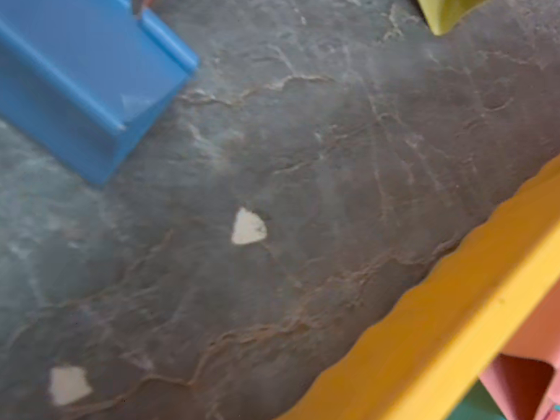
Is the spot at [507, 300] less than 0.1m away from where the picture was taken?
Yep.
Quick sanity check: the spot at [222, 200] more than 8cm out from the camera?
Yep.
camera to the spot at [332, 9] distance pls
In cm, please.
About 14.9cm.
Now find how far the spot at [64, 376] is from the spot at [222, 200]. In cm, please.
About 4.8cm.
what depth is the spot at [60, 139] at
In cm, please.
About 10.2cm.
